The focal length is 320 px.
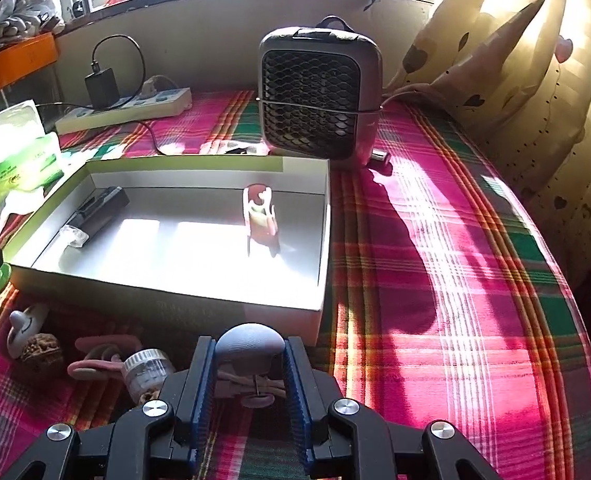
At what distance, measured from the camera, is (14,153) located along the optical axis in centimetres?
28.3

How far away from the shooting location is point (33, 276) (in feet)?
0.542

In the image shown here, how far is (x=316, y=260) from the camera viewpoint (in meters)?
0.217

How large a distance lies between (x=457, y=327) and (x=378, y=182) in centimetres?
15.9

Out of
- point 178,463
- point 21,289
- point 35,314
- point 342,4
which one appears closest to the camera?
point 178,463

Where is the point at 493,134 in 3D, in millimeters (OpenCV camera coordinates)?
(382, -204, 500)

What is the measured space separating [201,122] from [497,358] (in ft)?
1.400

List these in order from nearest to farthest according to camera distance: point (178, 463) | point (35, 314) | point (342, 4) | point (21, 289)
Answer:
point (178, 463) < point (35, 314) < point (21, 289) < point (342, 4)

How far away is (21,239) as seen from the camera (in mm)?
190

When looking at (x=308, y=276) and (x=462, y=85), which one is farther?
(x=462, y=85)

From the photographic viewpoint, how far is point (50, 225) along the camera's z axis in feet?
0.735

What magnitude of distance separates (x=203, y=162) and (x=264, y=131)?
0.076 meters

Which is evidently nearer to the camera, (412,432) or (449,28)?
(412,432)

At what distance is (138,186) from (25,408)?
225 mm

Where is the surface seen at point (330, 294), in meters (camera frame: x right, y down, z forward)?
(0.022, 0.033, 0.198)

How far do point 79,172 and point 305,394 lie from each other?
0.298 m

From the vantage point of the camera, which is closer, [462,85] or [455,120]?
[462,85]

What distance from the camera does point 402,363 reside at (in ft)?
0.537

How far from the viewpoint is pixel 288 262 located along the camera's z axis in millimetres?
215

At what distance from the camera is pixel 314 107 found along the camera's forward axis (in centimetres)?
26.2

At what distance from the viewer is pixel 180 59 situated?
53.7 cm

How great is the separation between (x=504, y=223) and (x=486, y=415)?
19.2cm

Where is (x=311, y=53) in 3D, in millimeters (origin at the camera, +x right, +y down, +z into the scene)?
(19, -157, 238)
